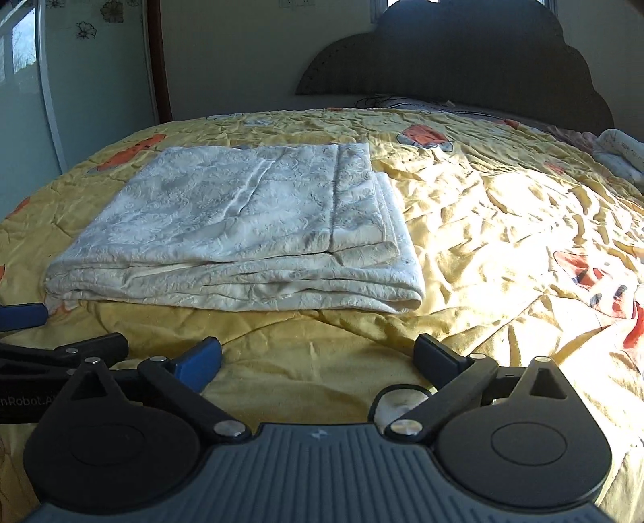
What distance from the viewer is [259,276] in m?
0.157

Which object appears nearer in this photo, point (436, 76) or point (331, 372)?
point (331, 372)

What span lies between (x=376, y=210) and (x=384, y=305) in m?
0.069

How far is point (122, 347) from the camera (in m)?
0.118

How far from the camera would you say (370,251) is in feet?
0.540

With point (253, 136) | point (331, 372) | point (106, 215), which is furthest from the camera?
point (253, 136)

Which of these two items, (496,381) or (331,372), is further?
(331,372)

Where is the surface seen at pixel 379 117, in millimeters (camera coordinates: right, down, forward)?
(130, -361, 614)

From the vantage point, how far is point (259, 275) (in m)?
0.157

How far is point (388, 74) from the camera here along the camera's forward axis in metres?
1.191

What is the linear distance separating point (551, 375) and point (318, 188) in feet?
0.659

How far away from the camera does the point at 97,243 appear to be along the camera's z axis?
16.7cm

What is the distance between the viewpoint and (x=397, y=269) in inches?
6.23

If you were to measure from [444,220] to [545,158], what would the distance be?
368 millimetres

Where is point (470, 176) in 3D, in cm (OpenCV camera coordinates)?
(17.5, -11.7, 31.3)

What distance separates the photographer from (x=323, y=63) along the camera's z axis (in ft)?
3.894

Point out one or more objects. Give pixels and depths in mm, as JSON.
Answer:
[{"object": "white textured towel", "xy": [242, 225], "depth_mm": 183}, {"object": "yellow quilt", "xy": [502, 240], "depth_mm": 215}]

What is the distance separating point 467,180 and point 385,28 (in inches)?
51.95
